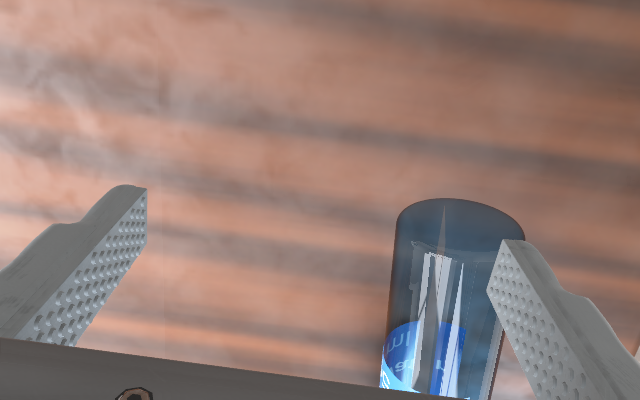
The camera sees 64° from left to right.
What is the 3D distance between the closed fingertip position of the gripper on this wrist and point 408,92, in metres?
0.139

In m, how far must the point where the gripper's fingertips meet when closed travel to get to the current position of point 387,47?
0.141

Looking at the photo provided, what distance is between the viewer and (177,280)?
330 millimetres

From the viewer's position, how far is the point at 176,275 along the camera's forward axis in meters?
0.329

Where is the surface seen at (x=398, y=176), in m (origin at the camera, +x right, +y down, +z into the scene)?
(0.045, -0.013, 0.295)

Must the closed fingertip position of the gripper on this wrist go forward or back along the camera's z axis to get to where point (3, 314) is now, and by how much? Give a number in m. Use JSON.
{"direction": "back", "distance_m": 0.067}

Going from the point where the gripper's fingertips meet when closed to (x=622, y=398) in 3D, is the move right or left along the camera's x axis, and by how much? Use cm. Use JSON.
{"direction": "right", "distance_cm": 5.7}

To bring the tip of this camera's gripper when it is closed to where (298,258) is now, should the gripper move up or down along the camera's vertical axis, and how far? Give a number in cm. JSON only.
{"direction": "down", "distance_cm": 2.3}

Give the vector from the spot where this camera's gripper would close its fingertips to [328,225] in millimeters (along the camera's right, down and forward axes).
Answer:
(4, 2, 147)

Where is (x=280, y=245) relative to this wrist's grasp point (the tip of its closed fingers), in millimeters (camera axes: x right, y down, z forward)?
(-25, 15, 154)

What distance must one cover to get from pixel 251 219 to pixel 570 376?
222 millimetres

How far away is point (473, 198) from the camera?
299mm

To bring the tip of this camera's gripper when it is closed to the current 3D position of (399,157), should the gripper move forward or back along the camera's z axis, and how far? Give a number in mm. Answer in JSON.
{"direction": "forward", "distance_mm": 127}

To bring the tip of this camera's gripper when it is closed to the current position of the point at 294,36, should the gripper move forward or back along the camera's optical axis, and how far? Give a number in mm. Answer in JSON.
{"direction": "forward", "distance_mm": 101}

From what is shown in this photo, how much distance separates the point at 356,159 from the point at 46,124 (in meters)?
0.175

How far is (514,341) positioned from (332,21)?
0.182 metres

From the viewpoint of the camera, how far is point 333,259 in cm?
32.0

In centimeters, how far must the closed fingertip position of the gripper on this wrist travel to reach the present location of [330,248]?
15.4

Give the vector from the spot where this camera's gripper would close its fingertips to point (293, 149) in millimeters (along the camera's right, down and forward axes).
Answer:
(-16, -41, 127)

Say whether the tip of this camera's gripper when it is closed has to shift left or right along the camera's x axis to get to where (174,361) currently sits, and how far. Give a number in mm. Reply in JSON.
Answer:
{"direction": "left", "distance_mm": 22}
